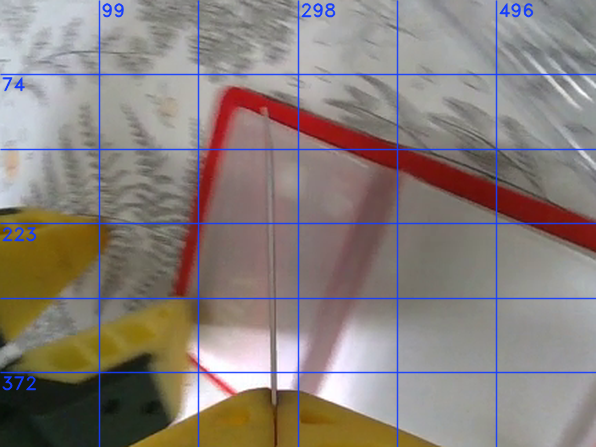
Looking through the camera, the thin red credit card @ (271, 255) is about 18.3 cm away.
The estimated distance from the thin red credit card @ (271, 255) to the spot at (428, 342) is 5.9 cm.
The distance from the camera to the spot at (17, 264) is 21.2 cm.
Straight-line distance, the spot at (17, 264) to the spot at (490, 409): 18.0 cm.
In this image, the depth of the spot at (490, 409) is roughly 14.5 cm.
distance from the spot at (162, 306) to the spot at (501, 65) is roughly 13.1 cm
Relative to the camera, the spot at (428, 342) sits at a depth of 15.3 cm.
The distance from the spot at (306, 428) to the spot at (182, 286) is 14.4 cm.
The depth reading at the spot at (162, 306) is 18.8 cm.
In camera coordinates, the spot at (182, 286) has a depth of 21.3 cm.
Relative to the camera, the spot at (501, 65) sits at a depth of 14.3 cm.
